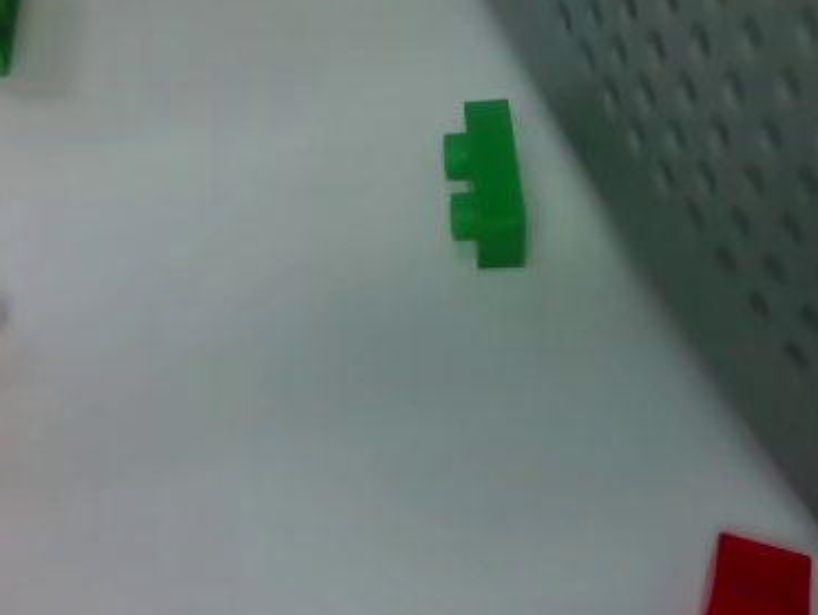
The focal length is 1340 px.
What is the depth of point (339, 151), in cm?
27.9
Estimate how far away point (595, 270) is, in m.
0.263
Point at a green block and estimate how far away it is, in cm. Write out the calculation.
Position in the image: (480, 155)
Endpoints: (475, 102), (493, 267)
Apparent span = √((493 − 475)² + (267 − 102)²) = 166 px
Real span ≈ 3.4 cm
Depth = focal length × real span / apparent span = 1340 × 3.4 / 166 = 27.4 cm
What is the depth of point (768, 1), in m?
0.179
